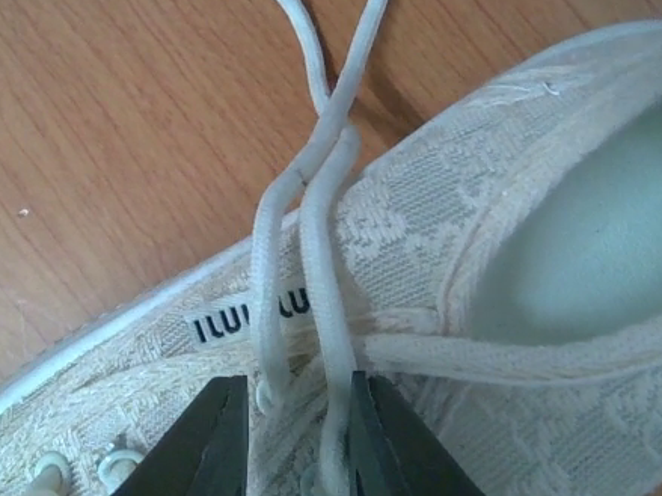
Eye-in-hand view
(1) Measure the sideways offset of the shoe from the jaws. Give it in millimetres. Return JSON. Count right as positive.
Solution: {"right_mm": 54}
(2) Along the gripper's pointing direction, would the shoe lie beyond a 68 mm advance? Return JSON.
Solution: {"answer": false}
